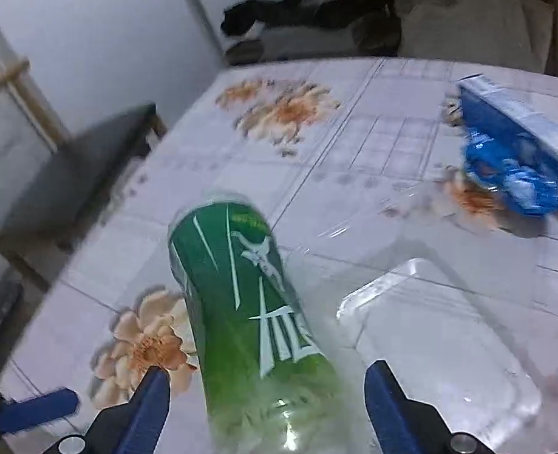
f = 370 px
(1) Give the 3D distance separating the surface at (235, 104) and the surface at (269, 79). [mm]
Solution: 76 mm
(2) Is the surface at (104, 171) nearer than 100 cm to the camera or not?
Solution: yes
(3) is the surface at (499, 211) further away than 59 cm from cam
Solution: no
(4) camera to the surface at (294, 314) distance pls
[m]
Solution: 0.175 m
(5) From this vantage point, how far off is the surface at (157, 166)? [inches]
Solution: 17.4 in
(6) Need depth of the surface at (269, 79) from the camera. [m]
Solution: 0.537 m
